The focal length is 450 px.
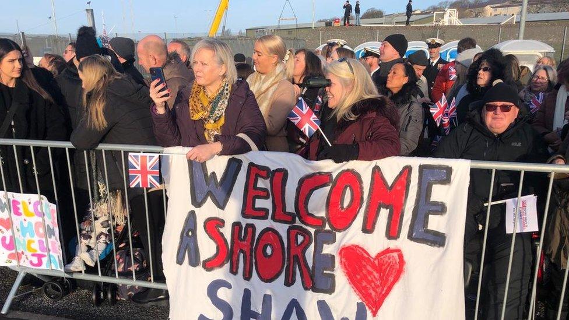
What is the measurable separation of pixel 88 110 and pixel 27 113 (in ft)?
2.97

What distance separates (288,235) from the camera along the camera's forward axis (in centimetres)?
307

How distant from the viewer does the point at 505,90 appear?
3.29m

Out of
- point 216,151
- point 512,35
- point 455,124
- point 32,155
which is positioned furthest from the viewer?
point 512,35

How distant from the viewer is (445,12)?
4047cm

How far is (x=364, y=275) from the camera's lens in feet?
9.59

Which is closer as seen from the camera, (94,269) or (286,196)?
(286,196)

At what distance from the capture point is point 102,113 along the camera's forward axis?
3.56 meters

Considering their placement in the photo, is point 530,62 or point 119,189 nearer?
point 119,189

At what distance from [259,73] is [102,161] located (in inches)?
63.0

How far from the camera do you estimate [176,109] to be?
11.5ft

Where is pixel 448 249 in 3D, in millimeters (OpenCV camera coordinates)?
(1020, 558, 2789)

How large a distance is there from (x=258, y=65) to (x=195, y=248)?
180 centimetres

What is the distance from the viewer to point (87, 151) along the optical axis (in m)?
3.96

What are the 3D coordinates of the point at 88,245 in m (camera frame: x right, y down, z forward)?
(-1.77, 0.77, 4.04)

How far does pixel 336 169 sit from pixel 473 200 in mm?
1076

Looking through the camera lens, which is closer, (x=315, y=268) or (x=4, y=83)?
(x=315, y=268)

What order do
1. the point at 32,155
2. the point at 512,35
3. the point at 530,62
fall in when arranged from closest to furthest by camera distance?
1. the point at 32,155
2. the point at 530,62
3. the point at 512,35

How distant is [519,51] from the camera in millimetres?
11562

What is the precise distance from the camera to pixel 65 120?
4438 millimetres

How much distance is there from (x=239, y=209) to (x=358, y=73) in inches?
50.3

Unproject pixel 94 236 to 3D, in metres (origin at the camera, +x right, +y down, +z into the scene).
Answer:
(-1.64, 0.67, 3.88)

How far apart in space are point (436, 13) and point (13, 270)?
154 feet
